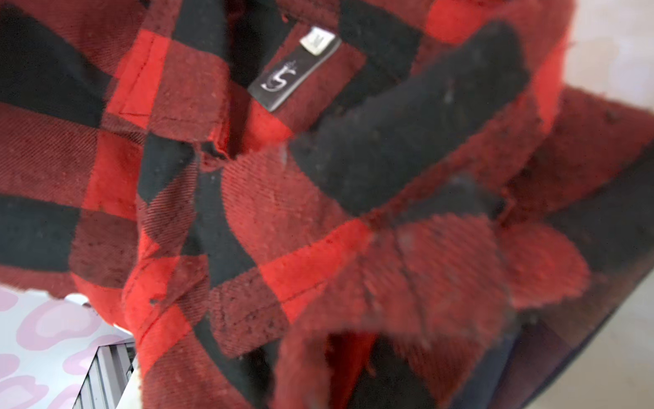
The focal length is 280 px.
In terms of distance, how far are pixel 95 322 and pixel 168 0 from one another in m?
0.38

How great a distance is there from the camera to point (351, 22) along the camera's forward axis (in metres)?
0.09

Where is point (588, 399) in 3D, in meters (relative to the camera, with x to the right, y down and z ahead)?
(0.094, 0.066, 0.106)

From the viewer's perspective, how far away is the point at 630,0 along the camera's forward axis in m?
0.12

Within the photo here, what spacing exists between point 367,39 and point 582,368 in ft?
0.44

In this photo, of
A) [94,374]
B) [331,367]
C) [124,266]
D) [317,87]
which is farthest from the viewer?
[94,374]

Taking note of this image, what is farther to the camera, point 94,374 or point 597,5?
point 94,374

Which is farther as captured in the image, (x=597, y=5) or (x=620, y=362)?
(x=597, y=5)

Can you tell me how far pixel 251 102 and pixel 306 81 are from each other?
21mm

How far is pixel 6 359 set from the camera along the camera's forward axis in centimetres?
27.6

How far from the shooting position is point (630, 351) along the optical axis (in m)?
0.10

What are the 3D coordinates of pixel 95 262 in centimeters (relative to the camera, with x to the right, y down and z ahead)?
(-9.4, 2.2, 10.9)

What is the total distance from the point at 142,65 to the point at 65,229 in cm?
6.7

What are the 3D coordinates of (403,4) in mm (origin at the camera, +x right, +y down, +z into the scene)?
(20, -49, 76)

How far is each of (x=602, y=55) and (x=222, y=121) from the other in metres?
0.16

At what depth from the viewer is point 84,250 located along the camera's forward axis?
107mm

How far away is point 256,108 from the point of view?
0.10 metres

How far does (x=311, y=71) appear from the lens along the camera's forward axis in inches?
3.64

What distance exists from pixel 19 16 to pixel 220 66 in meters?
0.07

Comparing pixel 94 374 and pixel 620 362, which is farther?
pixel 94 374

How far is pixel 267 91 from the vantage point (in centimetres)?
9.6

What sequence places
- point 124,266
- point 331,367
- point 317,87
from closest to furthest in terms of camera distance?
point 331,367 → point 317,87 → point 124,266

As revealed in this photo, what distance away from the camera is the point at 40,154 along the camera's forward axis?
100mm
